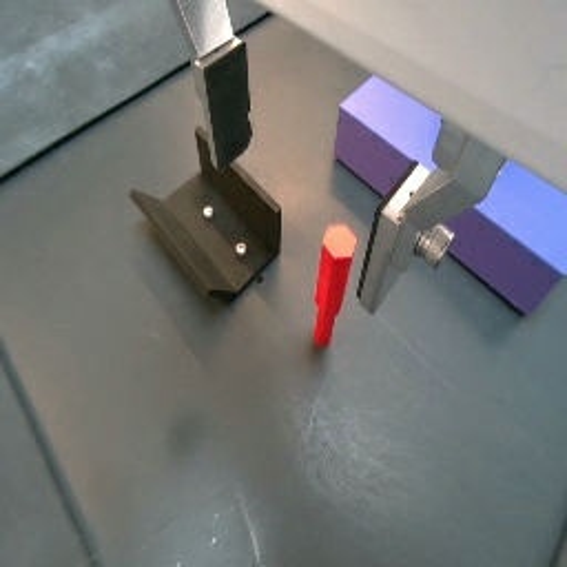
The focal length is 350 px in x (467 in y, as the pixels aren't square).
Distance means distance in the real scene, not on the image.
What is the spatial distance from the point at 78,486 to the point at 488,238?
36.6 centimetres

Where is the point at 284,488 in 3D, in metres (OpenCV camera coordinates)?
(0.005, 0.113, 0.253)

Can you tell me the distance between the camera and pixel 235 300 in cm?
32.0

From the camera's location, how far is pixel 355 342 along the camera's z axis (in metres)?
0.303

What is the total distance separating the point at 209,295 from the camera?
28.4cm

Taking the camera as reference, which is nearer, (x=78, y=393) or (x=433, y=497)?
(x=433, y=497)

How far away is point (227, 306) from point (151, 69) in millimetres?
291

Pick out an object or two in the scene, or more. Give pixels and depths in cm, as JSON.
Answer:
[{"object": "fixture", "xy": [211, 229], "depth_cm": 34.8}, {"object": "lavender board", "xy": [393, 125], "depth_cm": 34.5}]

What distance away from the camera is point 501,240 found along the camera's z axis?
0.295 metres

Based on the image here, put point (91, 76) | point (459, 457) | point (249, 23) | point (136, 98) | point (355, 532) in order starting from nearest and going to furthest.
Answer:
point (355, 532), point (459, 457), point (91, 76), point (136, 98), point (249, 23)

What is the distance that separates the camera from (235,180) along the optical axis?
1.082 feet

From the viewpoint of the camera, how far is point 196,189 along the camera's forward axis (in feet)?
1.215

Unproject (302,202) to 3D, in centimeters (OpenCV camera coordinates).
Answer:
(2.7, -6.5, 37.2)

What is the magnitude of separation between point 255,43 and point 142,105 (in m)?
0.181

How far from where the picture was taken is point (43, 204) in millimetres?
369

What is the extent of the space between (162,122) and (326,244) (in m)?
0.301

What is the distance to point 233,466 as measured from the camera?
0.259m

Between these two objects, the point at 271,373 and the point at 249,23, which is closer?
the point at 271,373
